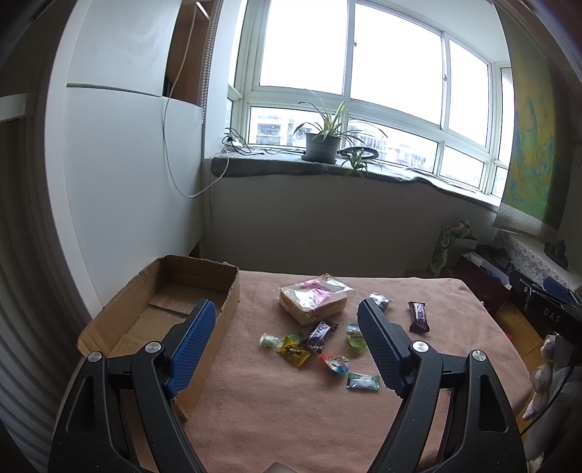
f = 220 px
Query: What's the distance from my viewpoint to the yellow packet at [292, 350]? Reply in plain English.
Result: Approximately 29.2 centimeters.
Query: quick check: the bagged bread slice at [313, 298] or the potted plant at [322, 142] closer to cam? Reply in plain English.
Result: The nearer one is the bagged bread slice.
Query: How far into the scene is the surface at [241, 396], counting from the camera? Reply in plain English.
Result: Close to 22.5 centimeters.
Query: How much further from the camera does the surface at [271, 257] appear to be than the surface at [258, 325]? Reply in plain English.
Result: 60.9 centimeters more distance.
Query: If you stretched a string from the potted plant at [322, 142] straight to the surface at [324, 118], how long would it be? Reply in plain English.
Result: That's roughly 12.8 centimeters.
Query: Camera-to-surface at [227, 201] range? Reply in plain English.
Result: About 84.6 centimeters.
